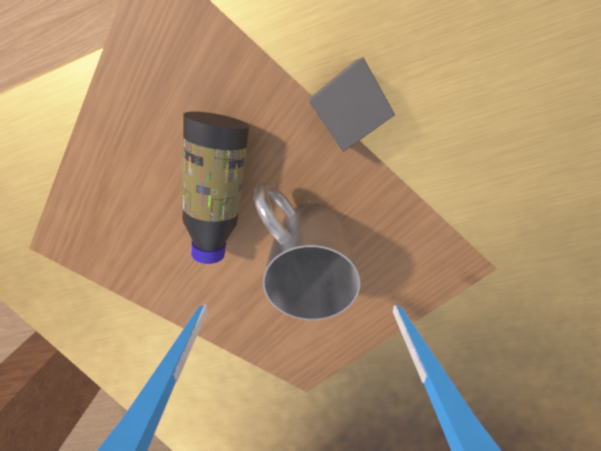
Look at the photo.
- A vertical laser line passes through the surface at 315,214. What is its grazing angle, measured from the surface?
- Around 4°.
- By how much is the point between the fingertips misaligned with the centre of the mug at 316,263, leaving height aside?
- Around 0.8 inches.
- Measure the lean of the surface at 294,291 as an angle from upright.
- Around 1°.
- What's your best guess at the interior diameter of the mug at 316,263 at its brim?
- Around 2.7 inches.
